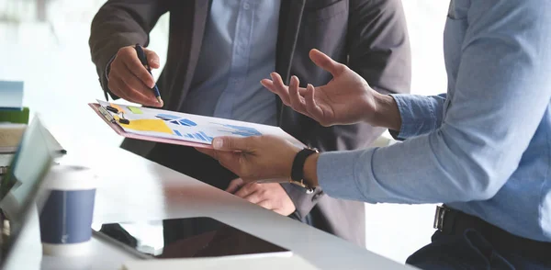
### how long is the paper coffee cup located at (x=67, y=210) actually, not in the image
0.10 meters, roughly.

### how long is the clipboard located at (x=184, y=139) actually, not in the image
0.30 meters, roughly.

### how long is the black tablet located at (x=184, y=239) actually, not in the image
0.24 meters, roughly.

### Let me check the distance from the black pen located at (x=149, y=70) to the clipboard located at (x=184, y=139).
They're about 0.36 meters apart.

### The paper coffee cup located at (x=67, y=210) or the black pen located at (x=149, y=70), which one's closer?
The paper coffee cup is nearer the lens.

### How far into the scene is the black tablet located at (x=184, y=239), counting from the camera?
It's 1.28 meters away.

